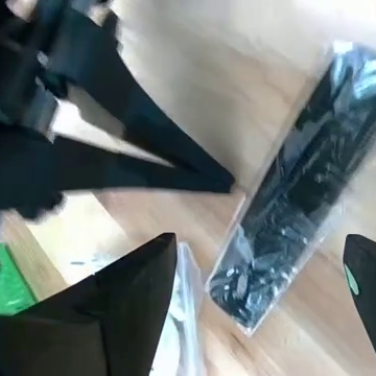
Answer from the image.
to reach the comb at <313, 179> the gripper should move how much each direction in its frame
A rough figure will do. 23 mm to the right, 13 mm up, 31 mm forward
